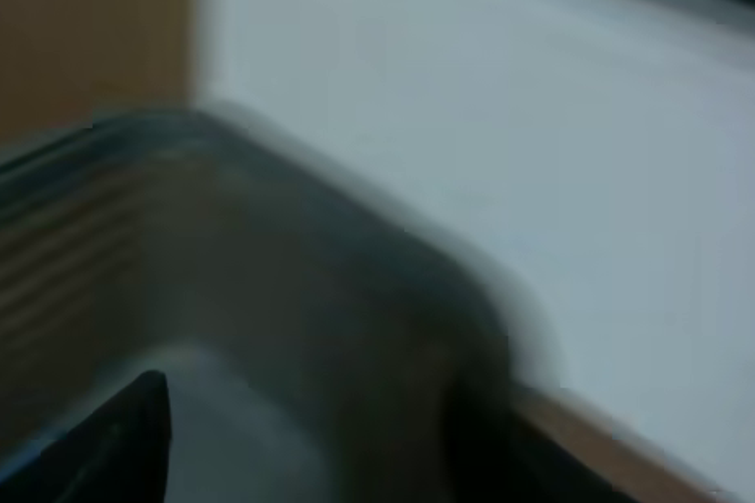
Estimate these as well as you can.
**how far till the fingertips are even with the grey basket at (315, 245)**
9.5 inches

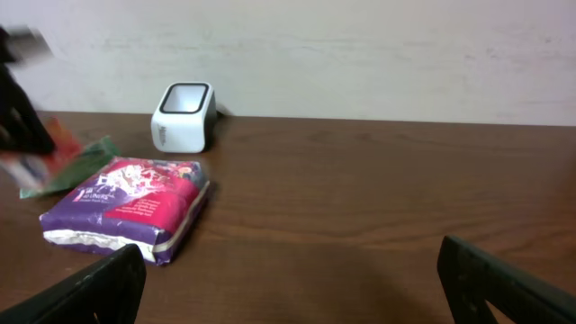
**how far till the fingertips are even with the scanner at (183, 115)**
14.9 inches

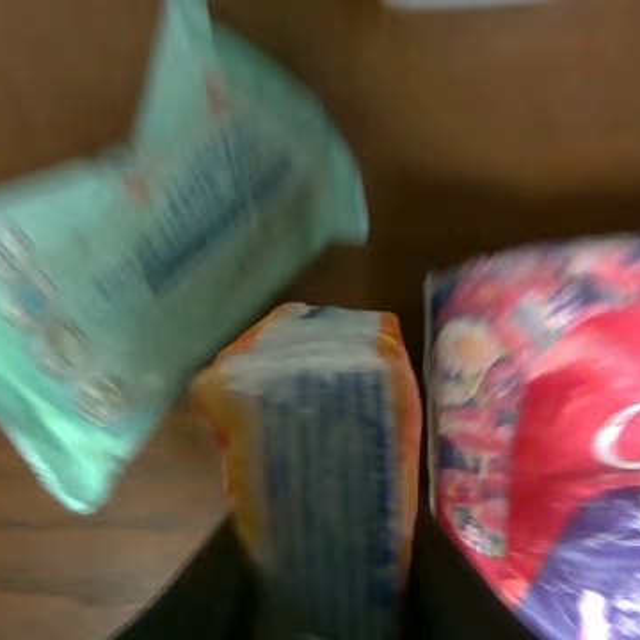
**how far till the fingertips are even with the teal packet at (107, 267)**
2.5 inches

